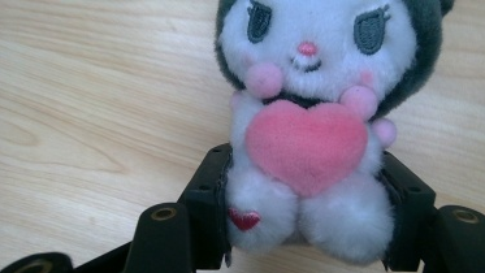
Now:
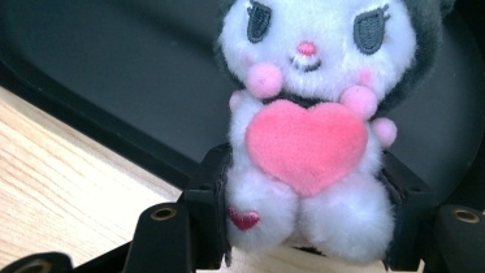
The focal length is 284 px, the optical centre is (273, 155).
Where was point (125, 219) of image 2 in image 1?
out of view
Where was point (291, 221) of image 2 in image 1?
moved
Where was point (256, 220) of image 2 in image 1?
moved
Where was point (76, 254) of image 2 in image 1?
out of view
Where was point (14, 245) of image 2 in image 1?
out of view
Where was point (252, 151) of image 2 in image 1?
moved
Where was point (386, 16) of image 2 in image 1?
moved
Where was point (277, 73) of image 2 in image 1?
moved
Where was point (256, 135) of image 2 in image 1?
moved
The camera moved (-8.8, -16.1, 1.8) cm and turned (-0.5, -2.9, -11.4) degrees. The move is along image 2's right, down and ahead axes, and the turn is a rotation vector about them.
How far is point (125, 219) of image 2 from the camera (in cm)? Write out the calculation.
In image 1: out of view, so can't triangulate
Depth ≈ 14.3 cm
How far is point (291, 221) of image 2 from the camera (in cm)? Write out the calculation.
In image 1: it moved, so can't triangulate
Depth ≈ 7.3 cm
